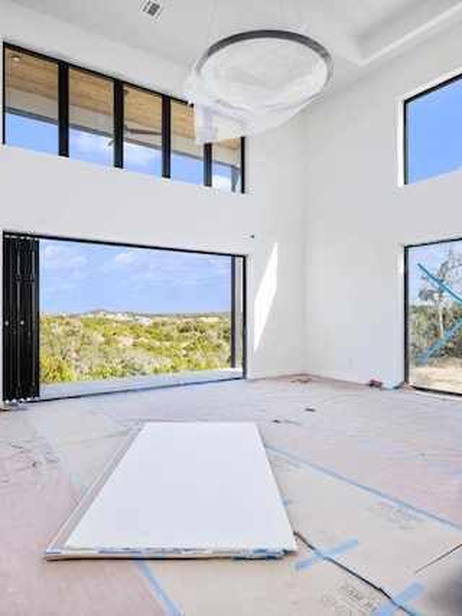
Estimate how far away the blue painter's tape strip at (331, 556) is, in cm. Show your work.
Edges: (295, 568), (358, 541)
Real size ≈ 30.4 cm
Size in pixels = sqrt((358 - 295)^2 + (568 - 541)^2) = 69 px
Focal length ≈ 390 px
Distance from the camera = focal length * real size / size in pixels = 390 * 30.4 / 69 = 171.8 cm
